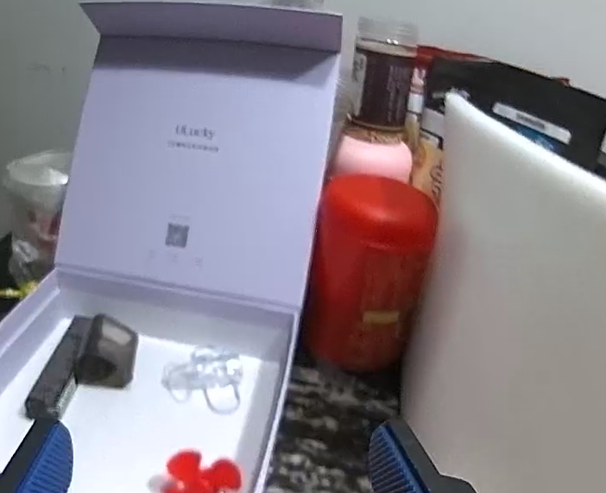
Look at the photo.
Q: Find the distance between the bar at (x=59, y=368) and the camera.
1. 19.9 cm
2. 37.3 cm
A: 2. 37.3 cm
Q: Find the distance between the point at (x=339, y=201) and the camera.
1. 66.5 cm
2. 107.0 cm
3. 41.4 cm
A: 3. 41.4 cm
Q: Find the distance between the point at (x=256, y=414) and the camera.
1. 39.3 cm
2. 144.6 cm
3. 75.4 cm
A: 1. 39.3 cm
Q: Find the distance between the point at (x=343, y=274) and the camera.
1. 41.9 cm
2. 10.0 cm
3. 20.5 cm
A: 1. 41.9 cm
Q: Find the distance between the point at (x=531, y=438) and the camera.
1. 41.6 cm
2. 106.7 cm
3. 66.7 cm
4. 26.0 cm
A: 4. 26.0 cm
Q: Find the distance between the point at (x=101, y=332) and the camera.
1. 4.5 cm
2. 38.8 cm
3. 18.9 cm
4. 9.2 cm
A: 2. 38.8 cm
